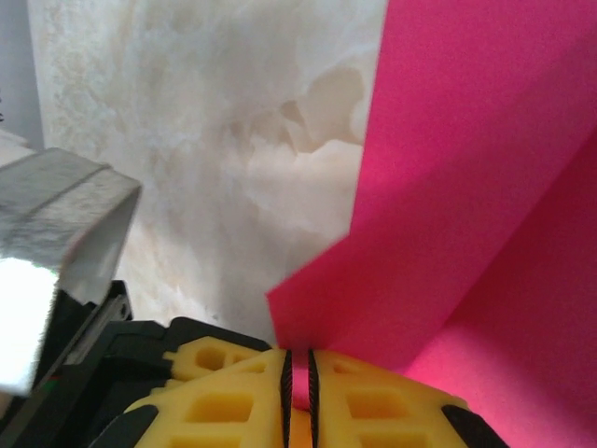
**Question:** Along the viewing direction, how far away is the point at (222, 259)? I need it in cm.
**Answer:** around 19.1 cm

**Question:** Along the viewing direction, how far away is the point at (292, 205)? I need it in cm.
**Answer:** around 14.7 cm

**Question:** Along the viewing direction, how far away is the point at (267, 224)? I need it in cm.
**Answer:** around 16.0 cm

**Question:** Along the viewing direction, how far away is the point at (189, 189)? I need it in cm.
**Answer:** around 20.8 cm

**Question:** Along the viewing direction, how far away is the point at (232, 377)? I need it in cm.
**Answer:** around 7.4 cm

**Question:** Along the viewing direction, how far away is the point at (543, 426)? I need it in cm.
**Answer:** around 8.8 cm

